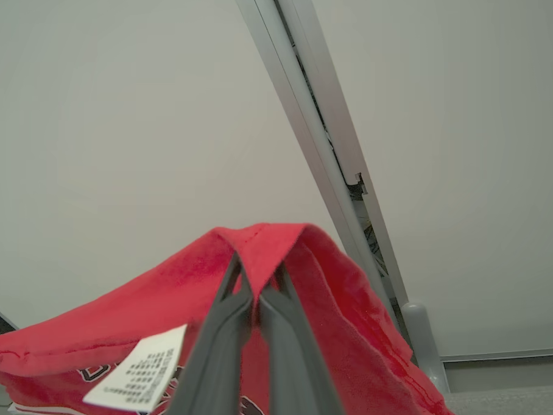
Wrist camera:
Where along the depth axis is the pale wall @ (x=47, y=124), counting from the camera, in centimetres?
47.3

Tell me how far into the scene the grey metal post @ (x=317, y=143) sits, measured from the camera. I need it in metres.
0.399

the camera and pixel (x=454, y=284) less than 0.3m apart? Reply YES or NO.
NO

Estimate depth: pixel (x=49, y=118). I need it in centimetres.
46.6

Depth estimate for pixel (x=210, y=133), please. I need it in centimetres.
42.2

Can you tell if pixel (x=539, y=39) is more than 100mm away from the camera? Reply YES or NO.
YES

